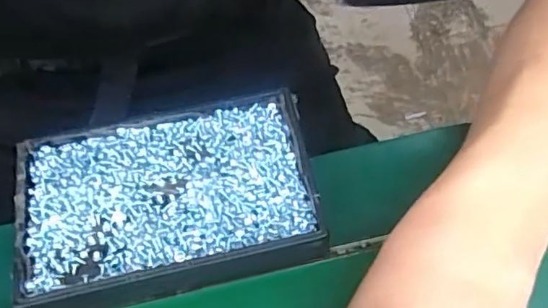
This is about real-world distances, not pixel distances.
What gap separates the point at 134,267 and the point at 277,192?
0.072 m

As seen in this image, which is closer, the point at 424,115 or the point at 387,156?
the point at 387,156

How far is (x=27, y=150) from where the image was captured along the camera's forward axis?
288 millimetres

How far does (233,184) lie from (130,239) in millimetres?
53

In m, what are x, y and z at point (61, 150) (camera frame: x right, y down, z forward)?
(-0.104, -0.001, 0.288)

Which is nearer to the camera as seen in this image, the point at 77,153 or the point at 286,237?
the point at 286,237

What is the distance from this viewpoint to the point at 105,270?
252mm

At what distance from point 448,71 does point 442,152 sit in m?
0.980

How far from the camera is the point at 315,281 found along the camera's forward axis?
0.258 m

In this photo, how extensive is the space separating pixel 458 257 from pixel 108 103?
0.966 feet

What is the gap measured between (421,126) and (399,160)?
0.893m

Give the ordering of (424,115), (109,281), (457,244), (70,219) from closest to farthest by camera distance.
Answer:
(457,244), (109,281), (70,219), (424,115)

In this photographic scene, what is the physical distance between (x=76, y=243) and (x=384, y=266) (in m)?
0.145

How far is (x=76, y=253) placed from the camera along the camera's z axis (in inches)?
10.15

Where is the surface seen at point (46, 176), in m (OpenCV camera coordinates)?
(-0.108, 0.012, 0.279)

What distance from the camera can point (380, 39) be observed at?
4.022 feet

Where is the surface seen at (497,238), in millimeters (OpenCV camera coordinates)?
(79, 30, 189)

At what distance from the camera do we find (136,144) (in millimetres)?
286

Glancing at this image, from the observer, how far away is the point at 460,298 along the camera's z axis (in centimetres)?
17.4

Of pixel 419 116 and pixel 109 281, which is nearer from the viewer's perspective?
pixel 109 281

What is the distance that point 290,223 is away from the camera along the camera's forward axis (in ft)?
0.835

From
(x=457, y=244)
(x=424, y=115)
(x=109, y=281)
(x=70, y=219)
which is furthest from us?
(x=424, y=115)

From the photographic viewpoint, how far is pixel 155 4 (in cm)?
32.5
